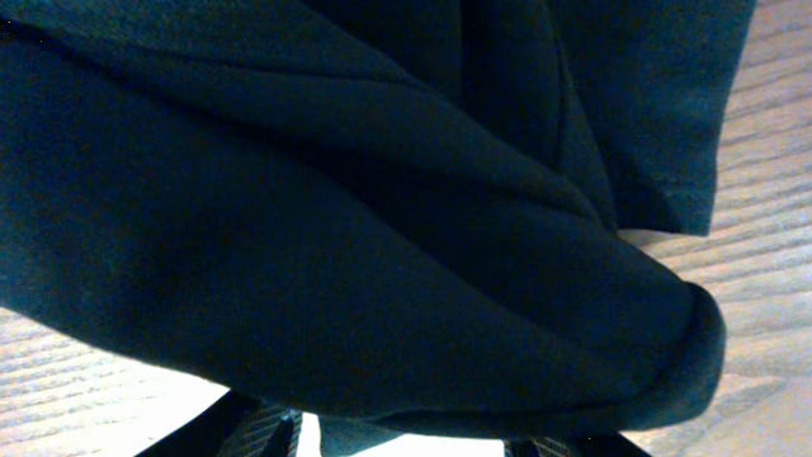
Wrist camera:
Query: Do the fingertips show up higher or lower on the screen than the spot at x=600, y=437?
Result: higher
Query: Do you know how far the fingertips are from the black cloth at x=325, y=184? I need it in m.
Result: 0.05 meters
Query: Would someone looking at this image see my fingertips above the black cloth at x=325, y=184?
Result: no
